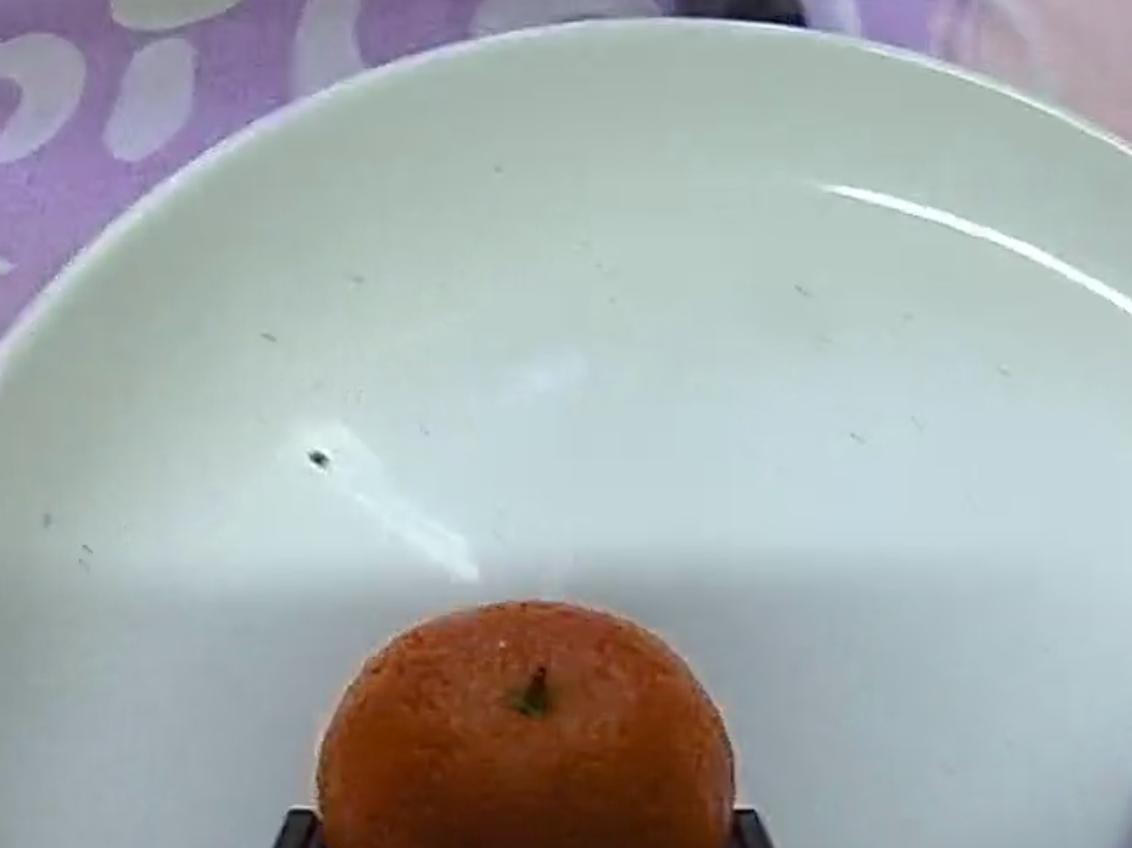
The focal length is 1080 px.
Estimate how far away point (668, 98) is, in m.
0.167
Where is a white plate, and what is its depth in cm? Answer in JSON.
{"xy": [1017, 503], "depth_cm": 15.9}
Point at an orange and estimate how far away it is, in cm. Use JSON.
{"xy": [519, 764], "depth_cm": 10.0}
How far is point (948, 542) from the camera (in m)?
0.156
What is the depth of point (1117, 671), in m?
0.147
